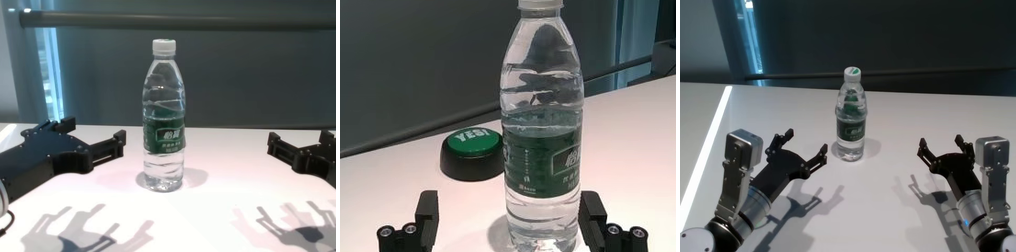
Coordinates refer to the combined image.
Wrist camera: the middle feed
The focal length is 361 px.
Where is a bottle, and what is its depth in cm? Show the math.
Pixel: (541, 122)
Edge pixels: (501, 120), (581, 120)
Size in the image = 581 - 501 = 80 px
True size: about 6.0 cm
Depth = focal length * true size / size in the image = 361 * 6.0 / 80 = 27.1 cm
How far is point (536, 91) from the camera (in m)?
0.251
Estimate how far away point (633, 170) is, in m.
0.429
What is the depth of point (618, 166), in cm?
43.9
